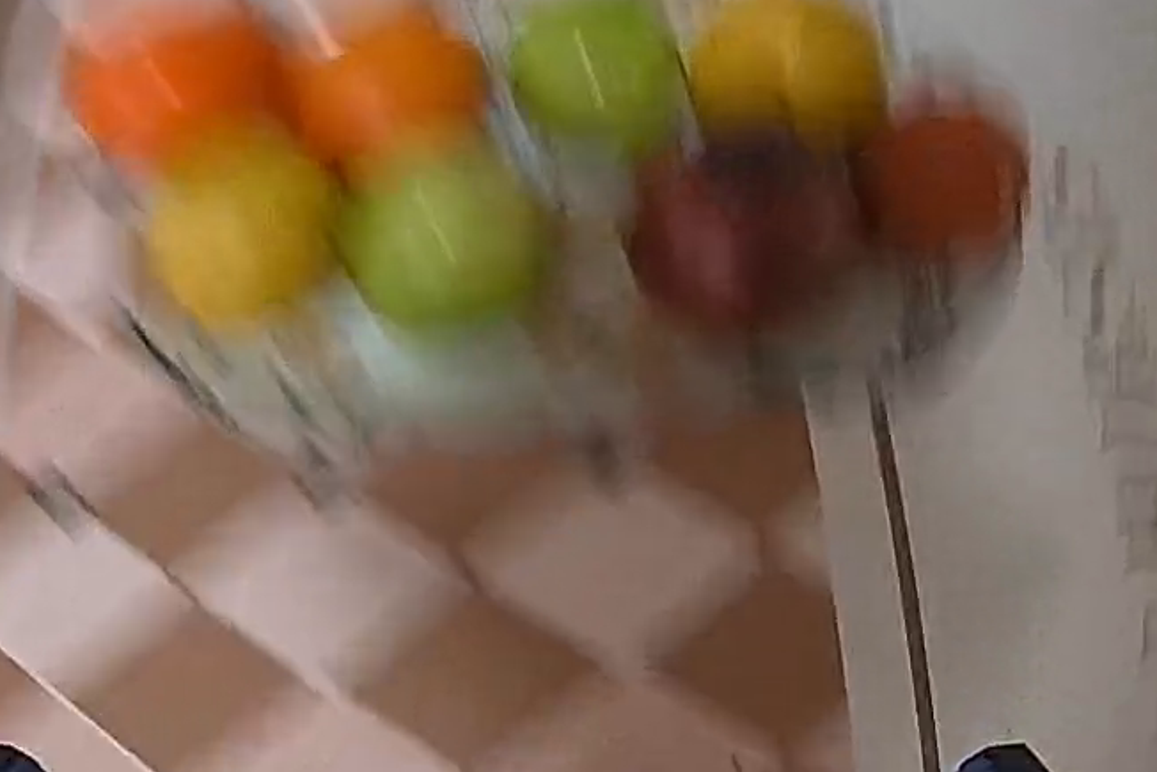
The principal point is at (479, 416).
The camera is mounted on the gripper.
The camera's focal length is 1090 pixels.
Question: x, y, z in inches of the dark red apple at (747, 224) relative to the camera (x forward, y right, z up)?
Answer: (10.4, 2.5, 2.1)

